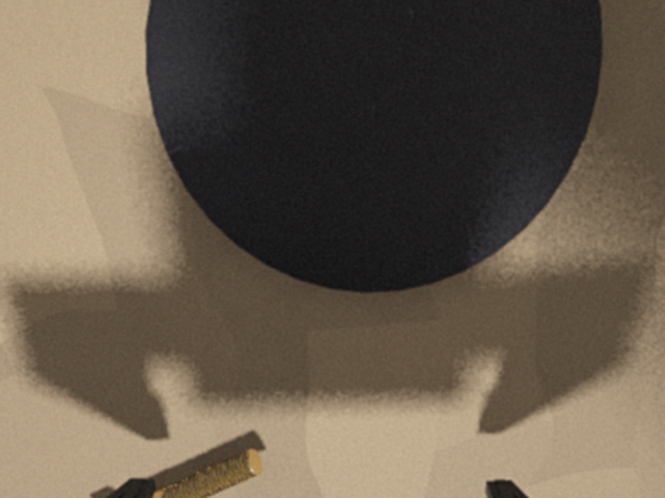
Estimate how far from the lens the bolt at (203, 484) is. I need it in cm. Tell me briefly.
Roughly 14.6 centimeters from the viewpoint.
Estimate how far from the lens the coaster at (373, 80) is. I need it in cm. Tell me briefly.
Roughly 11.6 centimeters from the viewpoint.
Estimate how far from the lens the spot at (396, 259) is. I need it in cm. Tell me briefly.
Roughly 12.9 centimeters from the viewpoint.
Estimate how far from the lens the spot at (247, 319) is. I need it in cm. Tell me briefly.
Roughly 14.0 centimeters from the viewpoint.
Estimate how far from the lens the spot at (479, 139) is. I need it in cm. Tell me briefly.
Roughly 12.0 centimeters from the viewpoint.
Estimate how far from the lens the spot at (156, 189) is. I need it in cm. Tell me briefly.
Roughly 12.9 centimeters from the viewpoint.
